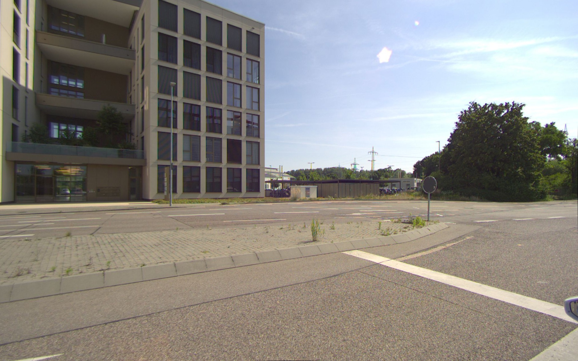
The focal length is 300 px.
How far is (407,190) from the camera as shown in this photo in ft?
148

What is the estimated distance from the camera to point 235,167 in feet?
125

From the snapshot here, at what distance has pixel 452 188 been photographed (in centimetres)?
4218

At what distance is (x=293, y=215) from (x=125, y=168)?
27.9m

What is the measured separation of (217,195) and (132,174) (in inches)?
392

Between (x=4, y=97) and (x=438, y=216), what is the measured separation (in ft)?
118

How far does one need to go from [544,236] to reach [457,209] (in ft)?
33.2

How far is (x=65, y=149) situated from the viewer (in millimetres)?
30695

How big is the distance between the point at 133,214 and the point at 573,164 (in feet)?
221

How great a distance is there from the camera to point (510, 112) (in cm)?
4332

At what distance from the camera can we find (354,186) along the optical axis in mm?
47166

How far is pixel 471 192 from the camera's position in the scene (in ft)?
130

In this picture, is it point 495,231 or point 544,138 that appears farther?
point 544,138

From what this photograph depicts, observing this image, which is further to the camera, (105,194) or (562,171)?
(562,171)

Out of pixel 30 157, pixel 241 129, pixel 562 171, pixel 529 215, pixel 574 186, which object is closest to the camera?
pixel 529 215

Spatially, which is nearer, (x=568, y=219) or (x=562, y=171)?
(x=568, y=219)

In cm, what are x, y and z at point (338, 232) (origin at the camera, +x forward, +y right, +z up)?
(760, 120, -123)

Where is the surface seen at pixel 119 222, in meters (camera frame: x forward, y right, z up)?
(11.22, -6.49, -1.44)

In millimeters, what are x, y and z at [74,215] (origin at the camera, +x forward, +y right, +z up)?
(13919, -10188, -1482)

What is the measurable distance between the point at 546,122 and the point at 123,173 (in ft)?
219

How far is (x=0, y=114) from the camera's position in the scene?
25.8 meters

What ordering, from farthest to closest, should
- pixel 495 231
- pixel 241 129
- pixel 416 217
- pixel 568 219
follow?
1. pixel 241 129
2. pixel 568 219
3. pixel 416 217
4. pixel 495 231

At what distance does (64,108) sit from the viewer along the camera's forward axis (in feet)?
124
